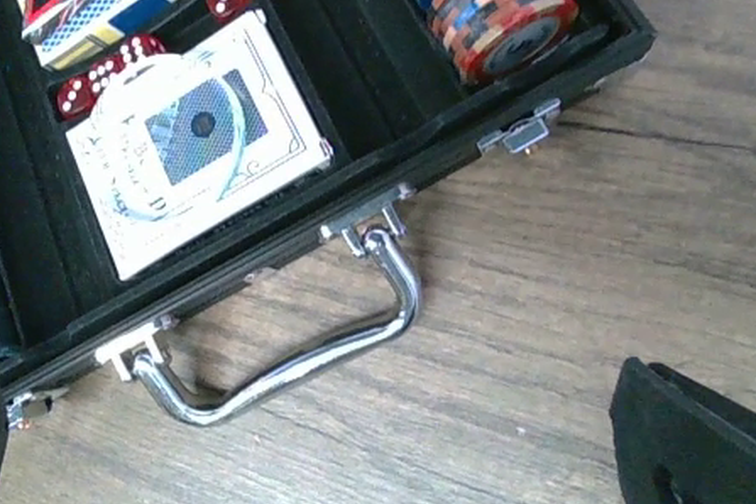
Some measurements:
Q: If someone viewed this photo upside down, would the silver latch at x=520, y=139 look higher than the silver handle at x=191, y=406 to them?
A: no
Q: If the silver latch at x=520, y=139 swapped spots with whatever lies at the centre of the frame, would the silver latch at x=520, y=139 head left or right?
A: left
Q: Suppose the silver latch at x=520, y=139 stays put and the silver handle at x=191, y=406 gets nudged away from it. Seen from the camera, does the silver handle at x=191, y=406 slide left or right?
A: left
